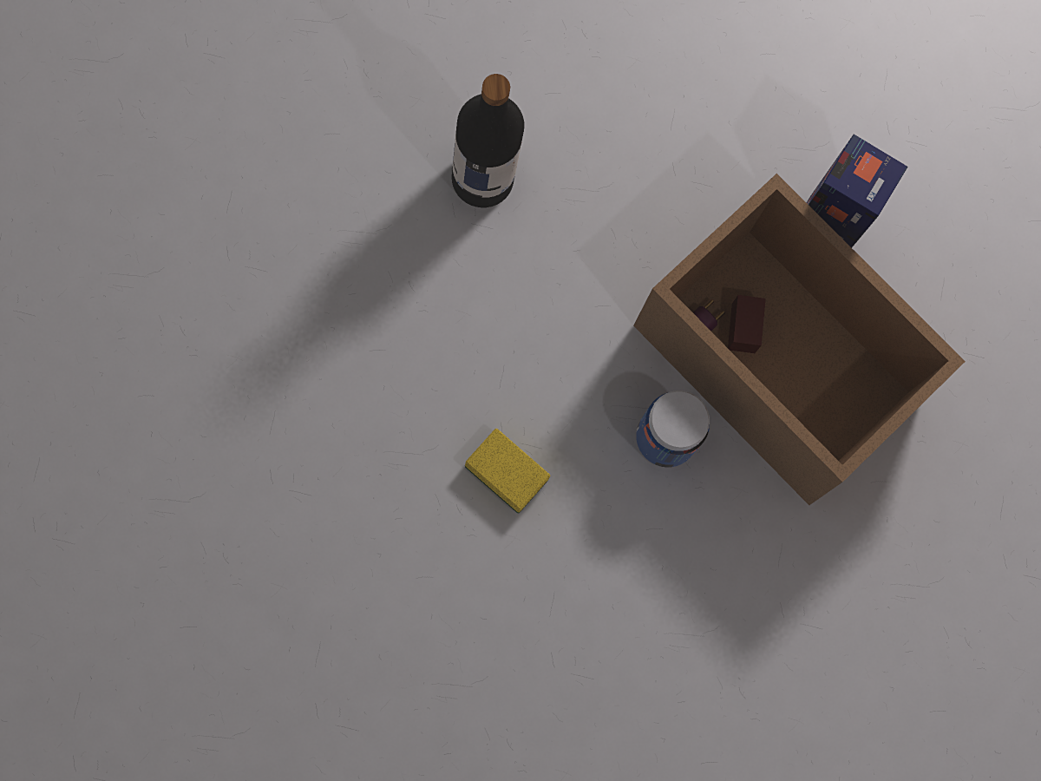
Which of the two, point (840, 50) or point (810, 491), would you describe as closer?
point (810, 491)

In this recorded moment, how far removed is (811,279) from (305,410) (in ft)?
2.042

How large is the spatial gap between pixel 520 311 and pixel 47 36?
66.9 cm

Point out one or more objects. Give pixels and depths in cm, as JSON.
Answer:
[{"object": "block", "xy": [746, 324], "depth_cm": 223.6}, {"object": "box", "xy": [856, 188], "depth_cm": 209.1}]

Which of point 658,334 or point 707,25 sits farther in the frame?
point 707,25

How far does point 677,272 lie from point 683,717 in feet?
1.683

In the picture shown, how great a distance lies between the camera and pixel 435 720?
2.156 metres

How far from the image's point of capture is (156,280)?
7.360 ft

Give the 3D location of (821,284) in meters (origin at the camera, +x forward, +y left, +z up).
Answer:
(2.241, -0.358, 0.126)

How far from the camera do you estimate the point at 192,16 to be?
2.317 metres

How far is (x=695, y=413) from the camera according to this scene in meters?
2.140

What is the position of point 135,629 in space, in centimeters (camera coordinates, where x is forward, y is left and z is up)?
(215.5, 44.0, -27.3)

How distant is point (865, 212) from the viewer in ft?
6.879

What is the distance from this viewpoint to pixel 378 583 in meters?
2.185

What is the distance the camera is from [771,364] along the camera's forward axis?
7.447 ft

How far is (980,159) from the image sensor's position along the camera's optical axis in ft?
7.700

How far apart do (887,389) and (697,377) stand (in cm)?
24.1
